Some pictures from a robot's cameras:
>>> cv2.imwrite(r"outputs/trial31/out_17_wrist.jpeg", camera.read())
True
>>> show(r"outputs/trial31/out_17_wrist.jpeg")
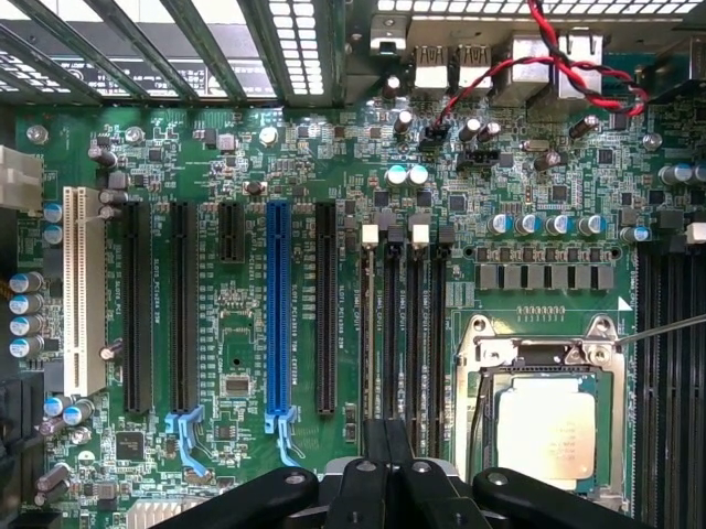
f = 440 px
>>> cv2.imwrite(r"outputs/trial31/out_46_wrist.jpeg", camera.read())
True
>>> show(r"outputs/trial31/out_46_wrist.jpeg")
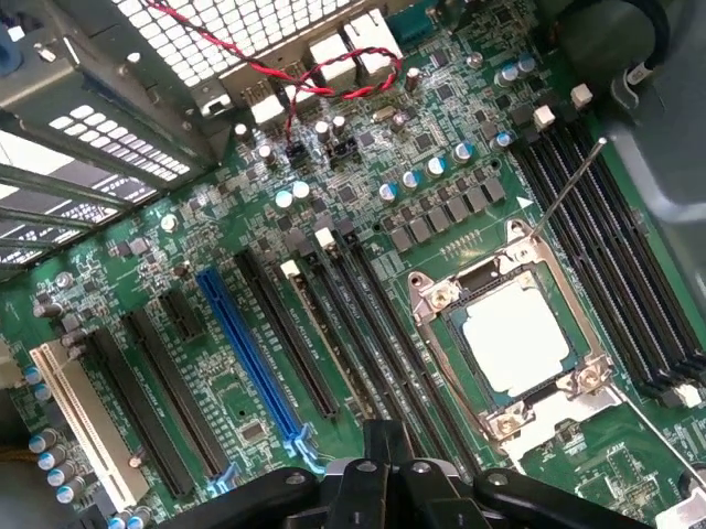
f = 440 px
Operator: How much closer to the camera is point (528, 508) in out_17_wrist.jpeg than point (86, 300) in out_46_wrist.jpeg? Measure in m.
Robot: 0.124 m.
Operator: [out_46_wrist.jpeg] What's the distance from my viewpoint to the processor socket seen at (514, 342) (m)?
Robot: 0.209 m.
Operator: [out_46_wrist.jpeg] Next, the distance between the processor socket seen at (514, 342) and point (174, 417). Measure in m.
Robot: 0.167 m.
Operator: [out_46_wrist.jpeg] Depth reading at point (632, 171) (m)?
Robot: 0.217 m.
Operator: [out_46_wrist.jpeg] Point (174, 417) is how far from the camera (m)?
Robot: 0.206 m.
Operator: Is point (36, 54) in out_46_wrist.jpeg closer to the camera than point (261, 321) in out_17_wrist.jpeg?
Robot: Yes.
